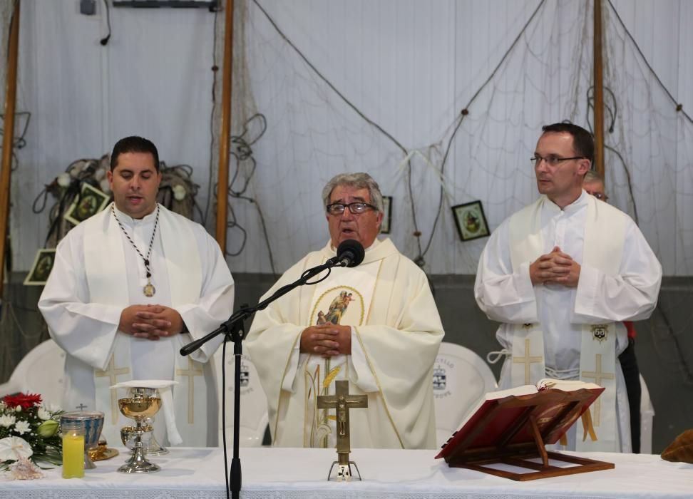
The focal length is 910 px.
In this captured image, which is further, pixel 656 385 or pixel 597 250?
pixel 656 385

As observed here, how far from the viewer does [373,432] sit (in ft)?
15.0

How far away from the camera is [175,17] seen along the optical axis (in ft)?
24.9

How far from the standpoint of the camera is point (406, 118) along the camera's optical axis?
294 inches

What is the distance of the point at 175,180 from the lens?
7.18 meters

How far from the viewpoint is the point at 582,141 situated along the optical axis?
198 inches

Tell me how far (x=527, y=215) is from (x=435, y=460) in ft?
7.11

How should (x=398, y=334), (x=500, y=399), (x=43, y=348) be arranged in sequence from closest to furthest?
(x=500, y=399) → (x=398, y=334) → (x=43, y=348)

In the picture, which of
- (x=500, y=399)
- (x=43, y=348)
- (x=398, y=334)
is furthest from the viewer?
(x=43, y=348)

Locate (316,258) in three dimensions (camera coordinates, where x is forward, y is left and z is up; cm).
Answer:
(492, 16, -5)

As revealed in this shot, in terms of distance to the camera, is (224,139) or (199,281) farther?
(224,139)

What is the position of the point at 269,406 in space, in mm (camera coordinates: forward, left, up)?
(4664, 395, -803)

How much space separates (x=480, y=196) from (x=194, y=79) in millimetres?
2550

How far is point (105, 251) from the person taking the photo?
491 cm

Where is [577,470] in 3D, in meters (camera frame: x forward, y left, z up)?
(3.26, -0.82, -0.79)

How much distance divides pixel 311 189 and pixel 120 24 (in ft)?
6.90

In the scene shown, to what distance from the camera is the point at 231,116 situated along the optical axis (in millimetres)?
7379

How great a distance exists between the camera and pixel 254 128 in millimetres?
7504

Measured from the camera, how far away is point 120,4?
24.8 ft

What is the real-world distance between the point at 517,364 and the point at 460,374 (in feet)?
4.25

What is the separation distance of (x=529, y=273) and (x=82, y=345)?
2.39m

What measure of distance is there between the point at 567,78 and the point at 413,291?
330cm
